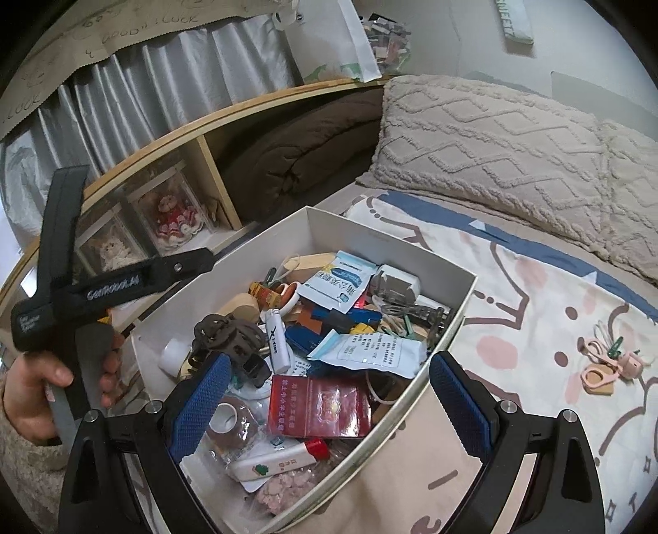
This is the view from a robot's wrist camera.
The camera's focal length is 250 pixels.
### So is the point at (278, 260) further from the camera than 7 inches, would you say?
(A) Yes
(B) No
A

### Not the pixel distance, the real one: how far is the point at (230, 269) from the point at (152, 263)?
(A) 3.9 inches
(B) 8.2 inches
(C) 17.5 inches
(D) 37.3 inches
B

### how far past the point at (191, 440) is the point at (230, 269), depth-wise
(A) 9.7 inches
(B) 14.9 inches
A

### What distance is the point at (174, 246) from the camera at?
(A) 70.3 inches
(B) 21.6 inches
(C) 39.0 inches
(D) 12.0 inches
B

